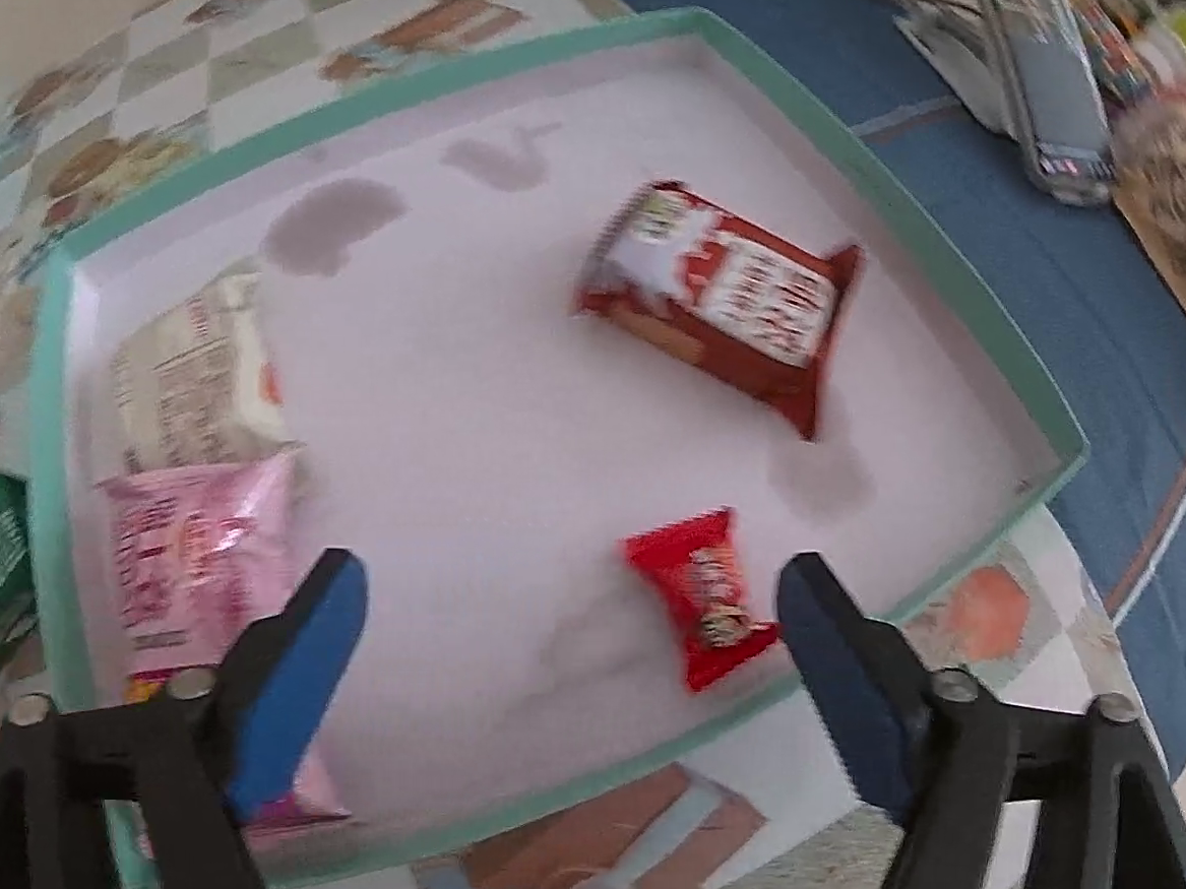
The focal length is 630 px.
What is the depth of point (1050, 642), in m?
0.138
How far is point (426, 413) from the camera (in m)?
0.178
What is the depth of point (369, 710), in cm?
14.0
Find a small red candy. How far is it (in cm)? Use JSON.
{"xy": [687, 561], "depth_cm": 14.4}
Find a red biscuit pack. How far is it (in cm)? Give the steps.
Location: (682, 272)
Endpoints: (589, 256), (832, 342)
Apparent size = √((832 − 589)² + (342 − 256)²) = 258 px
True size ≈ 7.2 cm
Depth = focal length × true size ÷ apparent size = 630 × 7.2 ÷ 258 = 17.6 cm
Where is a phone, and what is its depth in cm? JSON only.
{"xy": [1032, 39], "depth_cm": 21.0}
